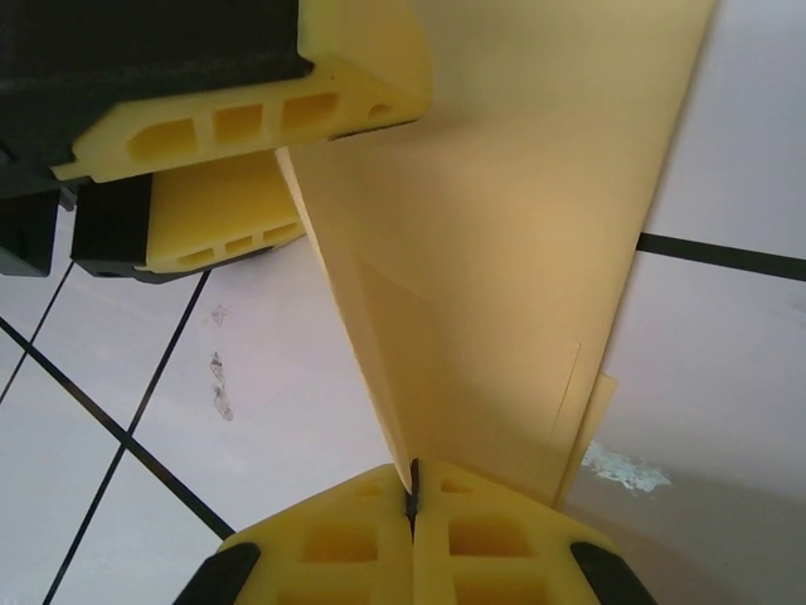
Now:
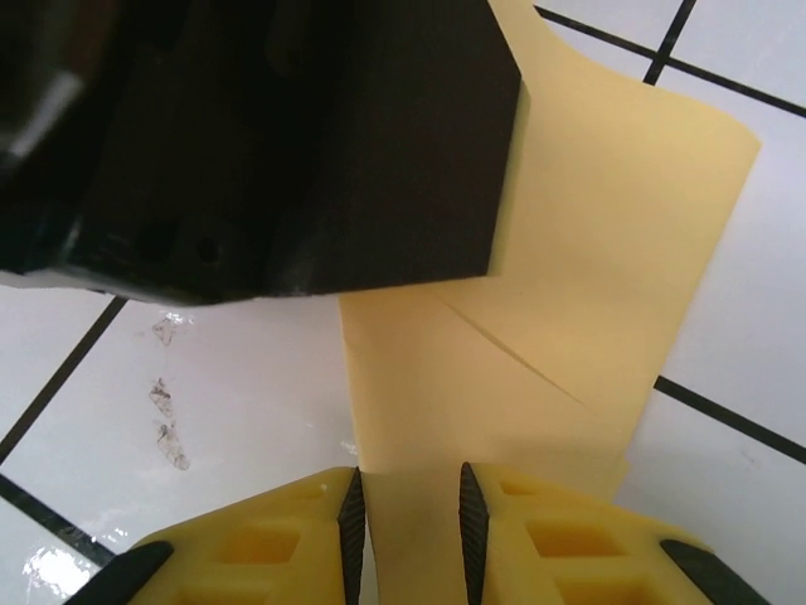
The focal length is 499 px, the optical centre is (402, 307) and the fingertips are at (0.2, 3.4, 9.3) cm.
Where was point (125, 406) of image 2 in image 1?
[196, 378]
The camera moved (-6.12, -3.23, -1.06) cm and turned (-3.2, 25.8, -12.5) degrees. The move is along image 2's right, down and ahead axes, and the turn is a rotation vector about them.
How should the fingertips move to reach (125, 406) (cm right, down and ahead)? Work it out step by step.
Match in image 1: (196, 378)
Lens distortion: small
With the camera's turn undone = (196, 378) rotated by (3.2, -25.8, 12.5) degrees = (-166, 276)
Parallax in x = -166 - 125 = -291 px
Pixels from centre = -166 - 402 = -568 px
Depth = (focal length · move right - pixels from centre · move ahead) / parallax = (499 · (-6.12) - (-568) · (-1.06)) / (-291) = (-3053.88 - 602.08) / (-291) = -3655.96 / (-291) = 12.6 cm
Right of the camera = (x - centre x) · depth / focal length = (125 - 402) · 12.6 / 499 = -7.0 cm
Down from the camera = (y - centre y) · depth / focal length = (406 - 307) · 12.6 / 499 = 2.5 cm
From the fingertips = (right, down, depth) - fingertips = (-7.0, 2.5, 12.6) - (0.2, 3.4, 9.3) = (-7.2, -0.9, 3.3) cm
Between the fingers? no
